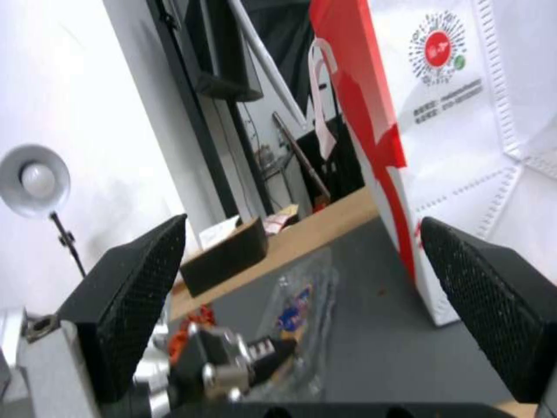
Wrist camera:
### Point x=520, y=193 and point x=194, y=42: how much farther off is the second one? Measure in cm.
about 64.5 centimetres

### Point x=417, y=195 and point x=239, y=140: how much farther off is the second one? Measure in cm.
about 117.7 centimetres

### Point x=409, y=195 and point x=22, y=278: how much farther off is the second one? Measure in cm.
about 75.2 centimetres

